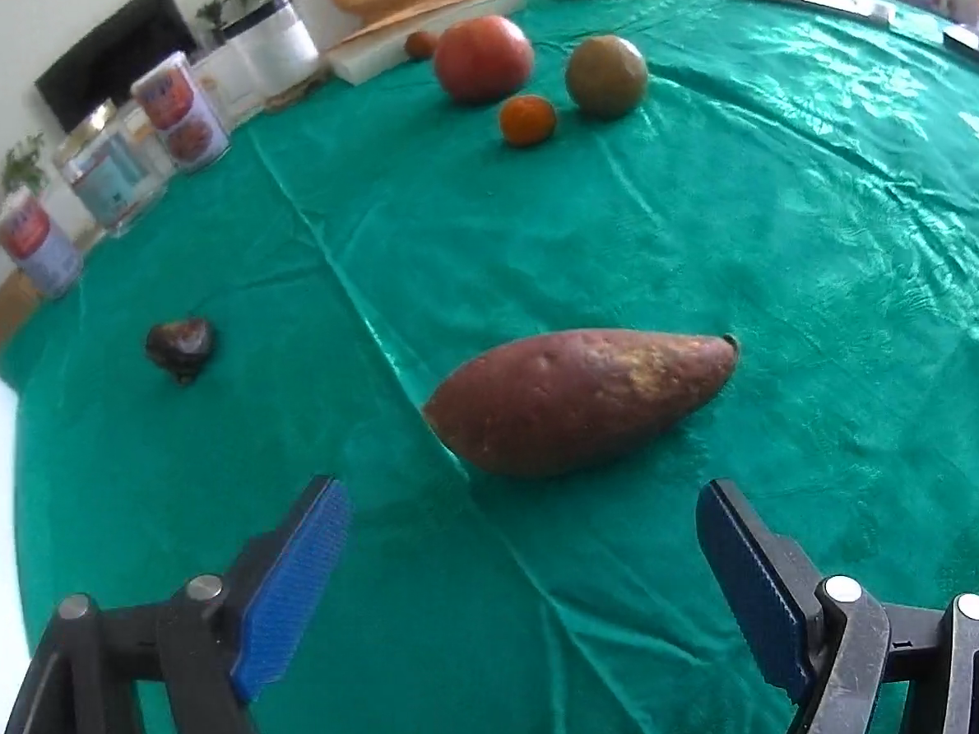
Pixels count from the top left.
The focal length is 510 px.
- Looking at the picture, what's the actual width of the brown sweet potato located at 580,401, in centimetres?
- 3.7 cm.
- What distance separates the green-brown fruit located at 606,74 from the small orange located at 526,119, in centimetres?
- 5.2 cm.
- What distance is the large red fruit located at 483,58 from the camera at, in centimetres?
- 28.4 cm.
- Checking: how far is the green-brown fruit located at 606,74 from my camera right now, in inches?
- 9.8 in.
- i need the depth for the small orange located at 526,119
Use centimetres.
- 25.5 cm.
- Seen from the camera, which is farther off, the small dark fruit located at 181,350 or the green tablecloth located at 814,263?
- The small dark fruit.
